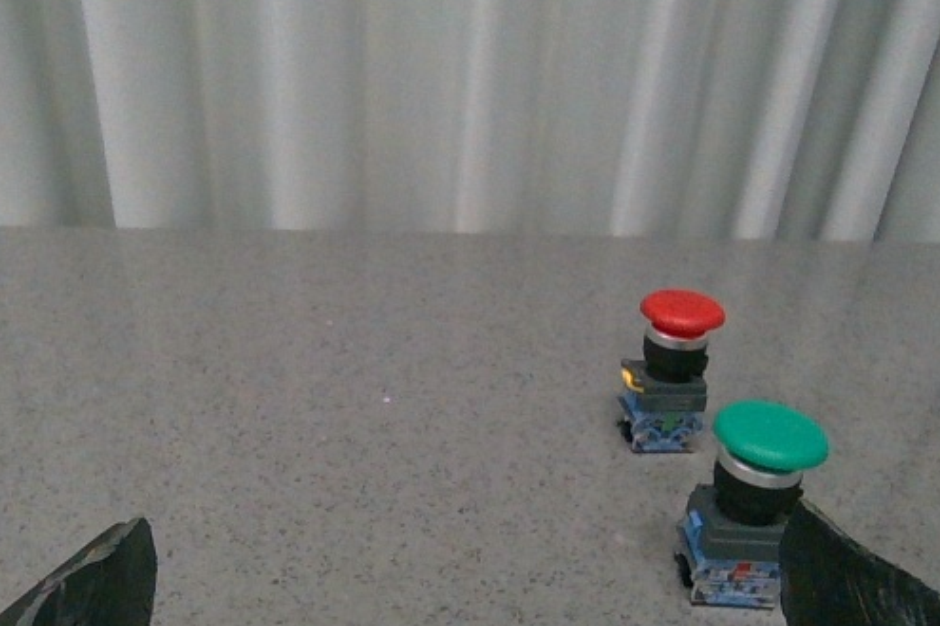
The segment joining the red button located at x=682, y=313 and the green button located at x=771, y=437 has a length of 10 cm.
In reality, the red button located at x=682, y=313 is 4 cm wide.
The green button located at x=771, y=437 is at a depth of 26 cm.
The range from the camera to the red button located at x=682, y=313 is 35 cm.
